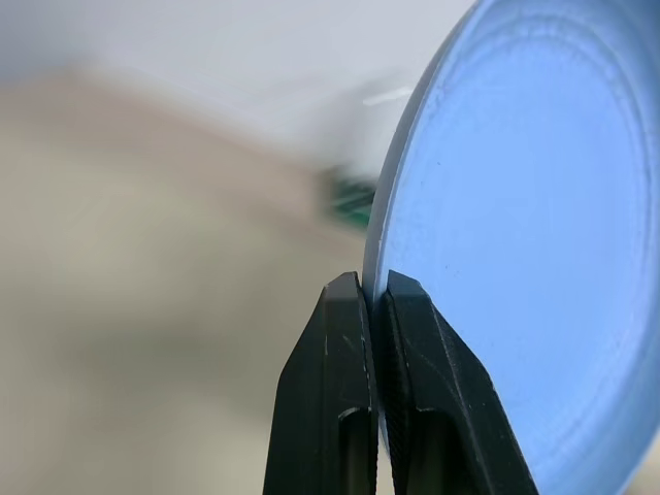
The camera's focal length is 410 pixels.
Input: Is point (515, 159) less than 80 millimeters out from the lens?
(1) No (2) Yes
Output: (1)
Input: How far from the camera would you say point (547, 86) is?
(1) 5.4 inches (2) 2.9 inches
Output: (1)
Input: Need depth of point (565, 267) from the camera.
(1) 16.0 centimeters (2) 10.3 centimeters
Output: (1)
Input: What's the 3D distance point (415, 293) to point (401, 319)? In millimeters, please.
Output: 9 millimeters
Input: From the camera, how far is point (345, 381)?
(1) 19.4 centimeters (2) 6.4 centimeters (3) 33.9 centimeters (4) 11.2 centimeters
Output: (2)
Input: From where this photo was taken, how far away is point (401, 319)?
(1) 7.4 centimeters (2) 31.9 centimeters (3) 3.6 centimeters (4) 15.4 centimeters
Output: (1)
